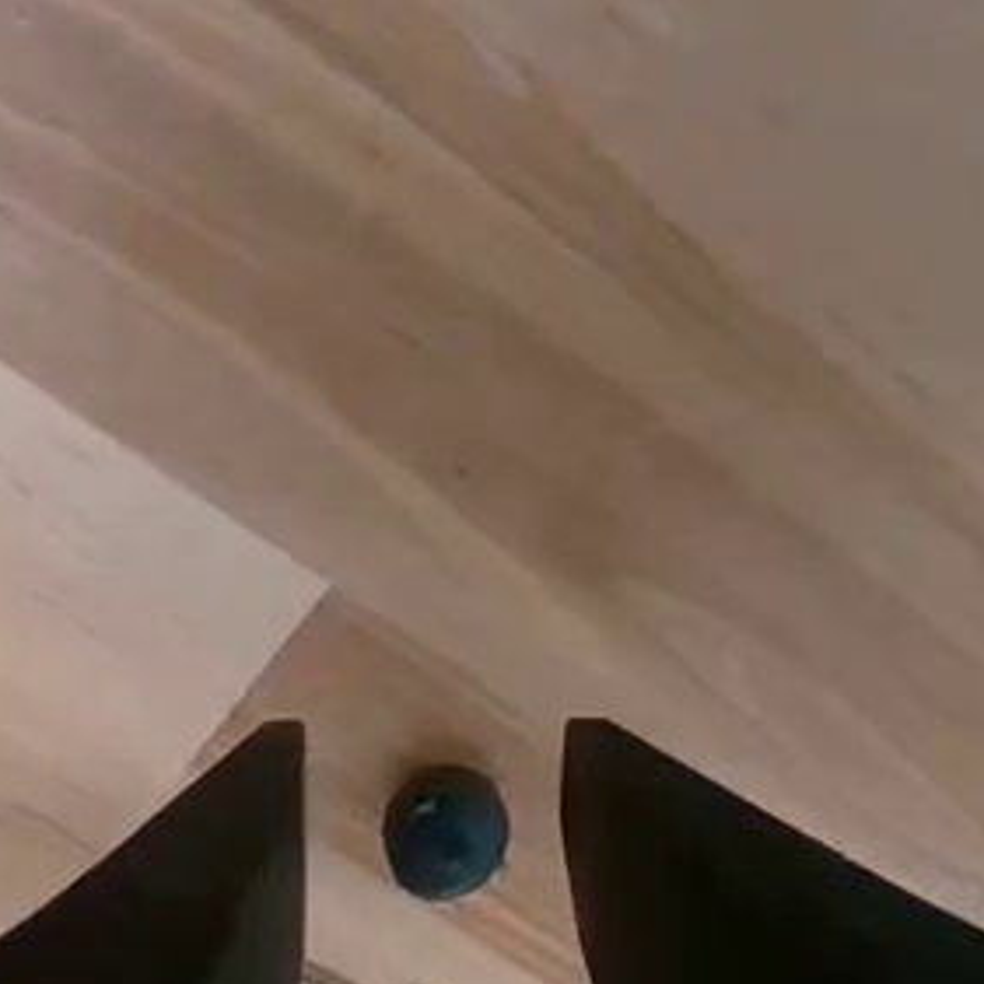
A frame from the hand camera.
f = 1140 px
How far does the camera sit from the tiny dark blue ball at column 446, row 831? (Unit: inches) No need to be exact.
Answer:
Maybe 5 in.
